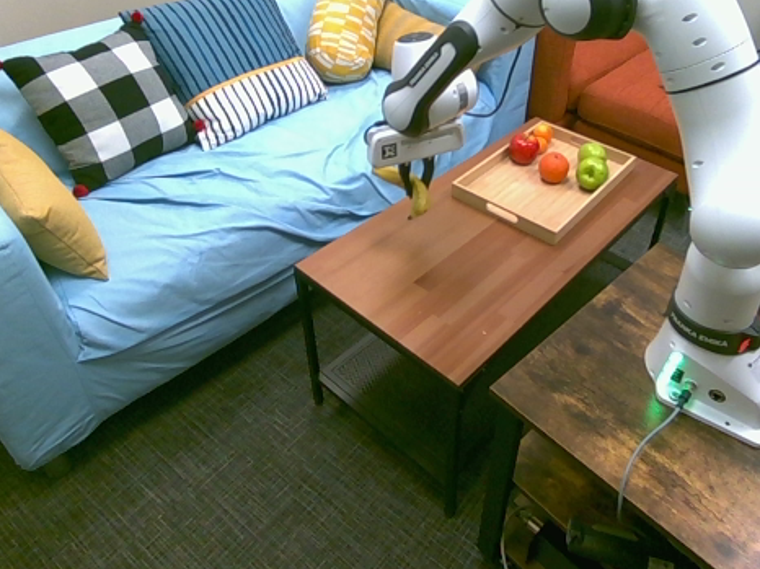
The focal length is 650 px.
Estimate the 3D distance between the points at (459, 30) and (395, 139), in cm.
34.2
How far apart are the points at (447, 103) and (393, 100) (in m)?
0.09
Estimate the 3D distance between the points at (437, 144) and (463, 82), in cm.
20.2
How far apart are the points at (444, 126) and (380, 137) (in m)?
0.13
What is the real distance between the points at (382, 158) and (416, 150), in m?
0.07
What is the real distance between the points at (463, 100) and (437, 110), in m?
0.07
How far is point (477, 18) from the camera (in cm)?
94.5
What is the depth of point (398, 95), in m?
1.07
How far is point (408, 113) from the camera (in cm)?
106.4
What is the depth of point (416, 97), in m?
1.04
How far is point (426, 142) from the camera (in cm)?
127.9
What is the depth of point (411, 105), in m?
1.05
